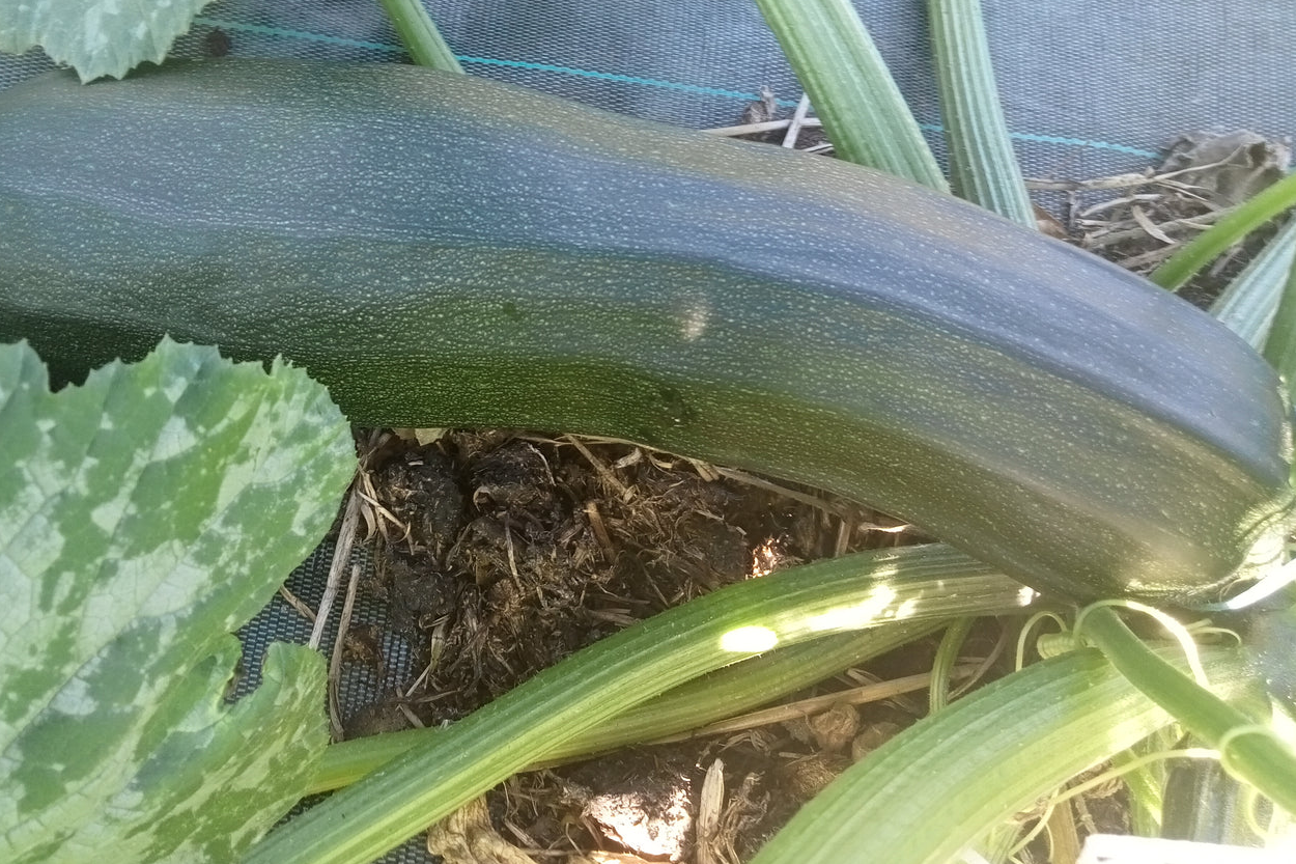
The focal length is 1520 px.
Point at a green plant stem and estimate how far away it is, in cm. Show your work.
Position in the image: (663, 707)
Edges: (308, 788), (936, 626)
Span in pixels = √((936 − 308)² + (788 − 626)²) = 649 px
True span ≈ 17.0 cm
Distance = focal length × true span / span in pixels = 1520 × 17.0 / 649 = 39.8 cm
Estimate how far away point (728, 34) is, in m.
0.468
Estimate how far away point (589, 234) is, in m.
0.352
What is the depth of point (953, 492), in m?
0.350
